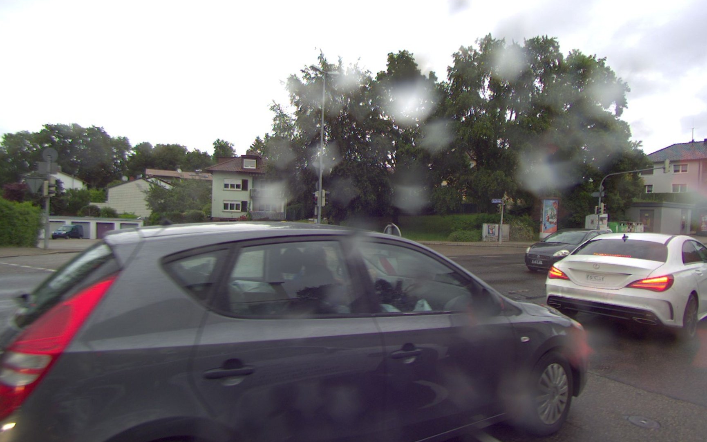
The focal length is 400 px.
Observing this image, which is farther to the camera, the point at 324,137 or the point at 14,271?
the point at 324,137

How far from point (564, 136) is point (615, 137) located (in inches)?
192

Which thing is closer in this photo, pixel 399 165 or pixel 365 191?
pixel 365 191

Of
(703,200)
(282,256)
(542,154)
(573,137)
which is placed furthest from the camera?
(703,200)

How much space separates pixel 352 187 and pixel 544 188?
1561cm

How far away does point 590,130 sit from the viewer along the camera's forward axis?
1409 inches

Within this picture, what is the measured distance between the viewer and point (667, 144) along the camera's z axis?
65167 millimetres

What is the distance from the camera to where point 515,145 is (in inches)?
1275

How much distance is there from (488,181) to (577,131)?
13176mm

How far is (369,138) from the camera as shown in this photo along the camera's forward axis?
3816cm

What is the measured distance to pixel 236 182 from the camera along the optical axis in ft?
174

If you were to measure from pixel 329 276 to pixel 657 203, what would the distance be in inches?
1890

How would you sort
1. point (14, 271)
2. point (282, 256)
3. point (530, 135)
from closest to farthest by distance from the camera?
point (282, 256), point (14, 271), point (530, 135)

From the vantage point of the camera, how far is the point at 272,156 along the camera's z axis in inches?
1404

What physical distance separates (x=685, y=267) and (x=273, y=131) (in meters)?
37.1

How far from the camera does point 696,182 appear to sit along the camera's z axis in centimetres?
6034

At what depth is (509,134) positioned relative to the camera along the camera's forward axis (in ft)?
105

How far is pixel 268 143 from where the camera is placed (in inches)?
1307

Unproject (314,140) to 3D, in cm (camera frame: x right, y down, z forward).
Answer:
(-348, -673, 3523)

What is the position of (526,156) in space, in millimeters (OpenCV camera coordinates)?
(15043, -5383, 35417)

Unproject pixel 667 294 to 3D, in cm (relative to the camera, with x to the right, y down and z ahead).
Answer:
(405, 91, 526)

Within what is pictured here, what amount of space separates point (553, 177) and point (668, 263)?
35.3m

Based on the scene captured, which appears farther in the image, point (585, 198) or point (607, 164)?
point (585, 198)
